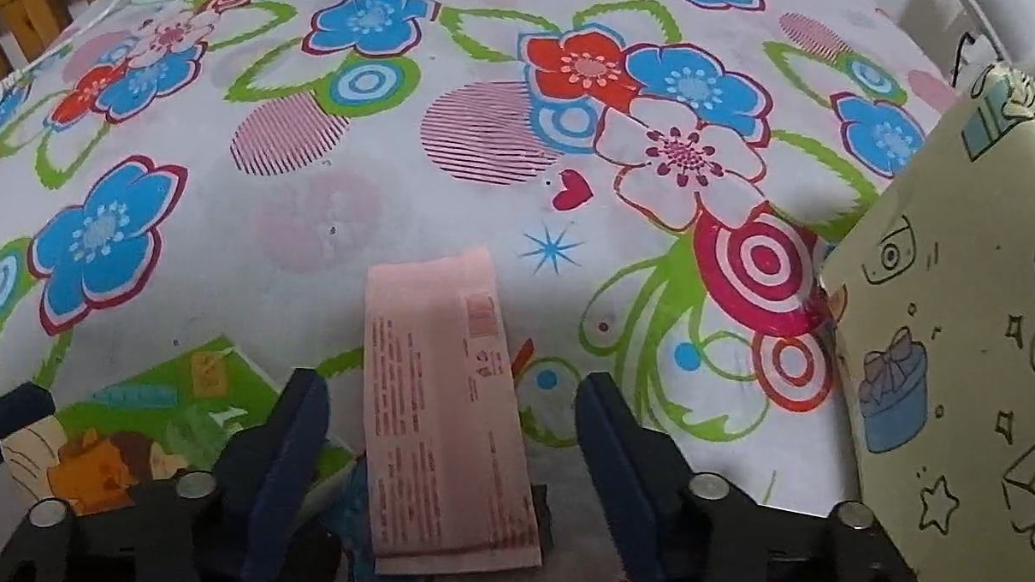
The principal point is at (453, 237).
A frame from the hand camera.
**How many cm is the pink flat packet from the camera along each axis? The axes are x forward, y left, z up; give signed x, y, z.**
(12.6, 0.2, -4.3)

